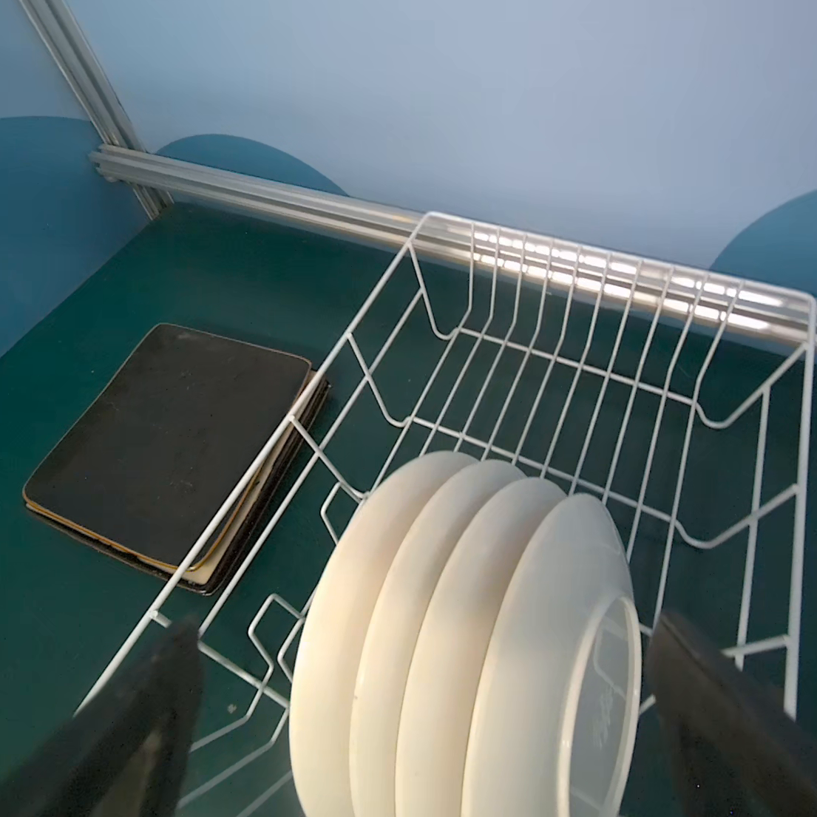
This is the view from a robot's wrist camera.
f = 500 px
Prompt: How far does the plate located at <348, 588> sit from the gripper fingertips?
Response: 5.6 in

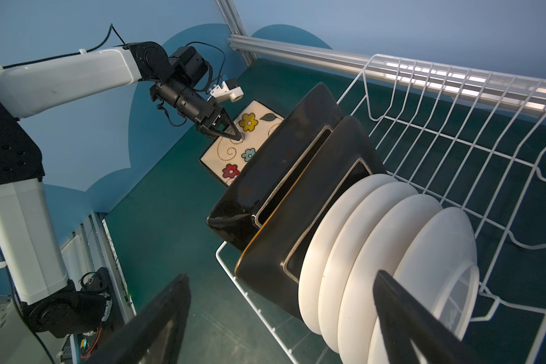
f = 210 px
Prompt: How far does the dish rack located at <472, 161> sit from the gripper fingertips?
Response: 16.4 in

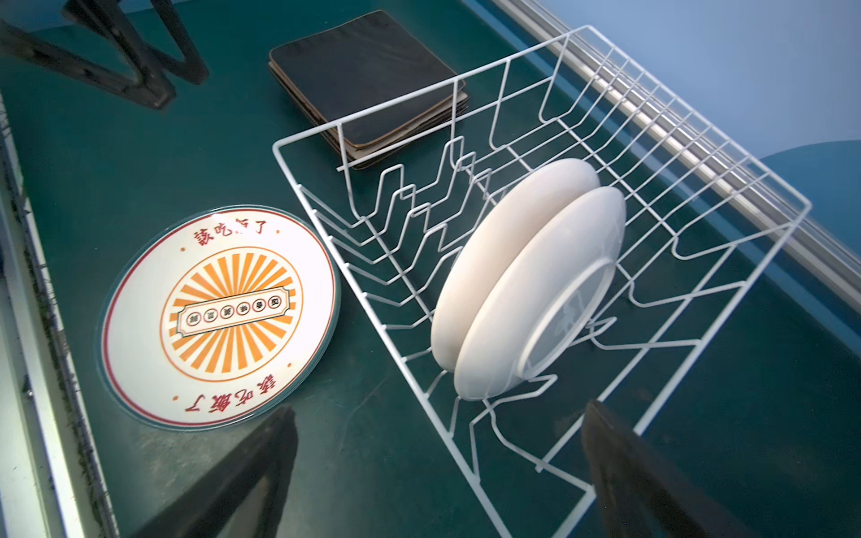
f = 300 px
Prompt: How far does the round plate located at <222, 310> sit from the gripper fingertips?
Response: 11.7 in

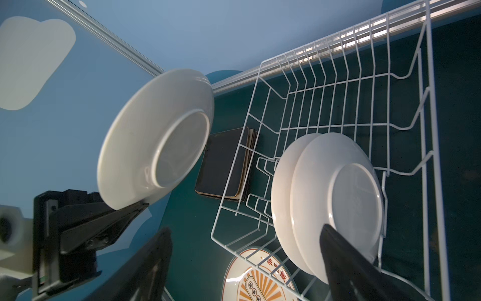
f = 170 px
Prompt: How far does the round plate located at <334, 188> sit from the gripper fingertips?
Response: 6.9 in

